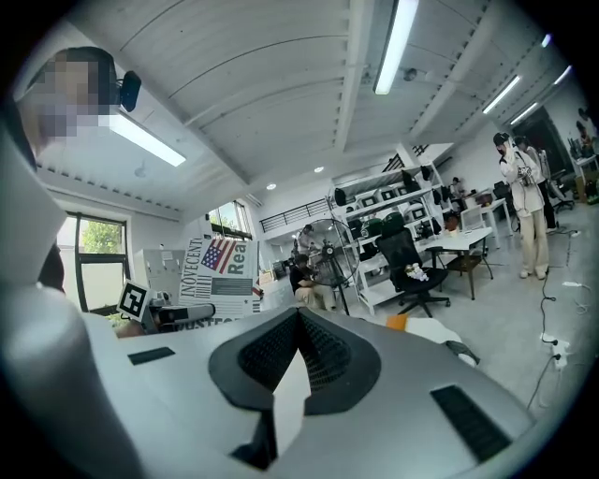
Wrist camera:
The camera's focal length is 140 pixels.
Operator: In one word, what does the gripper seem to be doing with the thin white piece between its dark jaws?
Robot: Gripping
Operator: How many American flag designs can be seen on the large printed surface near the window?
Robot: One
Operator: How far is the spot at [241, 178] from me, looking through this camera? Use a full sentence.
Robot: The depth of the spot at [241, 178] is 235 centimeters.
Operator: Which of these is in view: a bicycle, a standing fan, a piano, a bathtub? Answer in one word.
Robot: Fan
